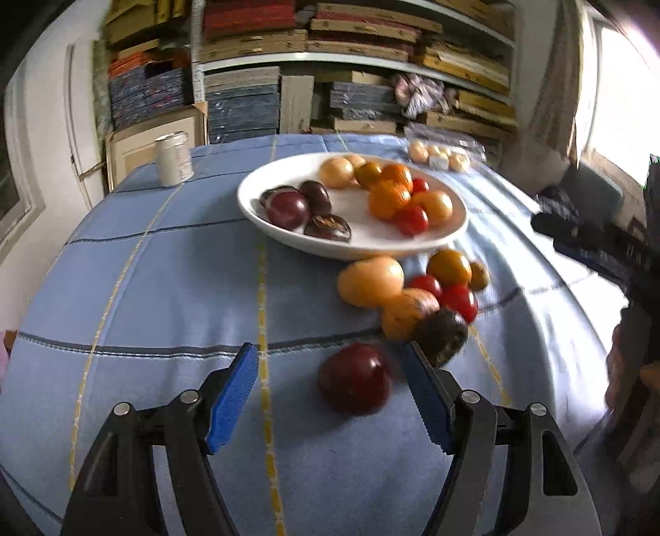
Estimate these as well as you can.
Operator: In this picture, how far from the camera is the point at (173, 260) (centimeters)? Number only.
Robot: 22
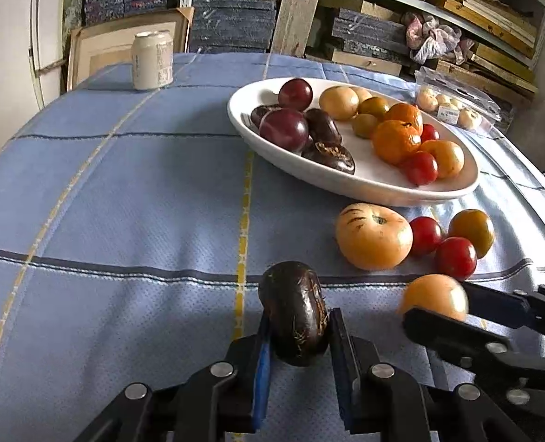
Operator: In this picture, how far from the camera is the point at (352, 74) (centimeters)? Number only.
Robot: 52
